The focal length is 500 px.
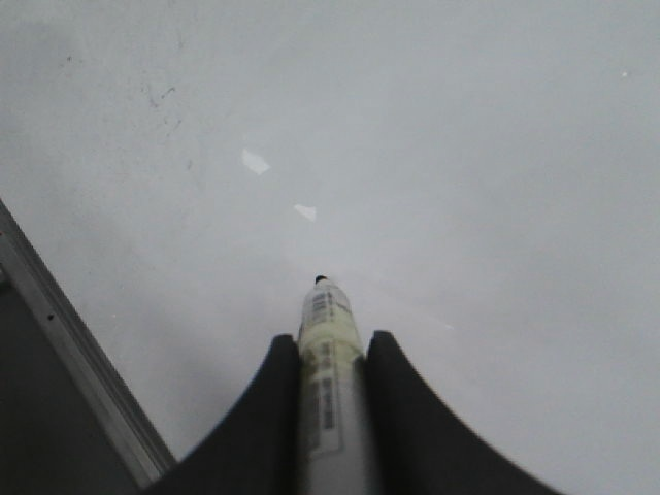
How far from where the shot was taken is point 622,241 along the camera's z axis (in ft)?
0.496

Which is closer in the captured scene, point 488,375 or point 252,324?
point 488,375

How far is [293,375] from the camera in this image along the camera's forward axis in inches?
3.68

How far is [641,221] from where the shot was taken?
14.9cm

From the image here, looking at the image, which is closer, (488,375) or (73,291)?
(488,375)

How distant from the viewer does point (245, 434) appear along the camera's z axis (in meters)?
0.075

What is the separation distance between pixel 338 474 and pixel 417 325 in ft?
0.353

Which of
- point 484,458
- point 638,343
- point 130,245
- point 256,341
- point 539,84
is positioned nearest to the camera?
point 484,458

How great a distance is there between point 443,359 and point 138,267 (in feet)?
0.470

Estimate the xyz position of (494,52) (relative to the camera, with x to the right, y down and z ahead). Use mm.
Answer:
(55, -63, 174)

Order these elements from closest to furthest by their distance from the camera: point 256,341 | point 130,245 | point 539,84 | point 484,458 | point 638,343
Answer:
point 484,458, point 638,343, point 539,84, point 256,341, point 130,245

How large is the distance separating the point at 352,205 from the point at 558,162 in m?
0.072

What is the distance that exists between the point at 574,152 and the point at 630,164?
0.016 metres

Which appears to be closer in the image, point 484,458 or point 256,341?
point 484,458

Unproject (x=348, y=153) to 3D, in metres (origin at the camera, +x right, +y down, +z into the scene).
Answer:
(0.005, -0.032, 0.195)

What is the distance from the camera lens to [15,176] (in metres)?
0.278

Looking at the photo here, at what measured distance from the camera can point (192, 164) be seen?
0.227m

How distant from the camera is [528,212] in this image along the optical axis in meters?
0.163

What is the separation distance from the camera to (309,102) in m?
0.205

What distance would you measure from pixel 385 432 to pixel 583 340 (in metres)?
0.099

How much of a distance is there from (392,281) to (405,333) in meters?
0.019

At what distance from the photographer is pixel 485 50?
0.576 ft

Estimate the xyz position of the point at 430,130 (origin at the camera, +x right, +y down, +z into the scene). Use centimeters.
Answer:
(3.5, -3.8, 18.1)
